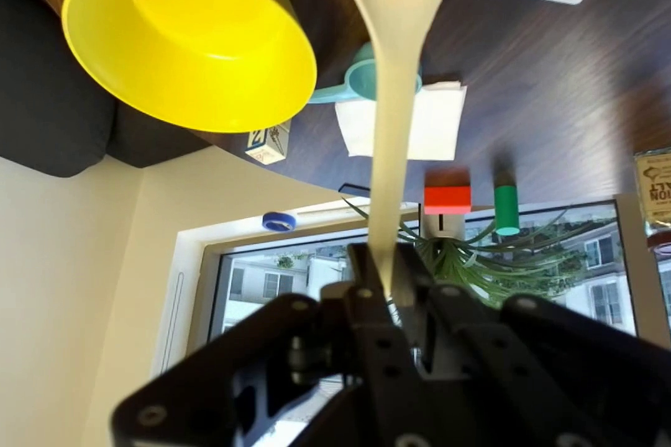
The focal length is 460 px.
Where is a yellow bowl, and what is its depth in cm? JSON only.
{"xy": [204, 61], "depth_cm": 41.0}
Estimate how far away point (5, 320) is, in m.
1.45
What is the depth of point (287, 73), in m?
0.37
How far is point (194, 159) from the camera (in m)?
1.70
